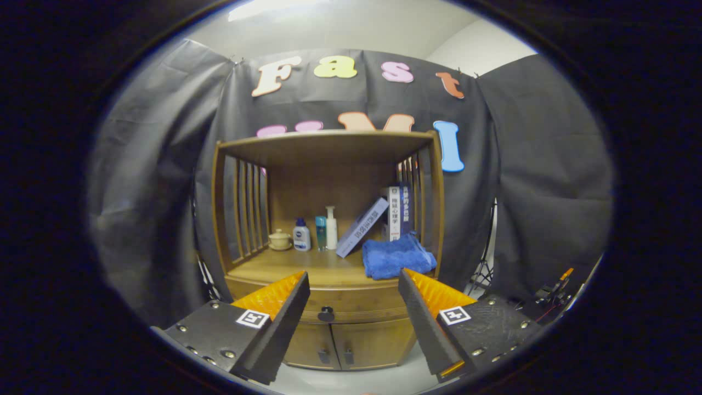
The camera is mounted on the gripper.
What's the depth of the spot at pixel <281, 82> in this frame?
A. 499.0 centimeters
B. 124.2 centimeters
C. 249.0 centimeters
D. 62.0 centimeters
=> D
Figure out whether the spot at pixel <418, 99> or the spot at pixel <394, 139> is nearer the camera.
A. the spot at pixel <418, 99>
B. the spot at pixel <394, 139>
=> B
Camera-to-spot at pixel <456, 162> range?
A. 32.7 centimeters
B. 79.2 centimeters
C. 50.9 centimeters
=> B
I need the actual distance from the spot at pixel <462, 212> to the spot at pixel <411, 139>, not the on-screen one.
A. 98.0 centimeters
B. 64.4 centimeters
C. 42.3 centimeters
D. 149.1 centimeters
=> B
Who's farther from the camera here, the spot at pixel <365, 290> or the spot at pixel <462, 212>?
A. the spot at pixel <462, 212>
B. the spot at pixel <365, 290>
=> A
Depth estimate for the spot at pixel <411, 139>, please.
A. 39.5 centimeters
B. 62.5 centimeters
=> A
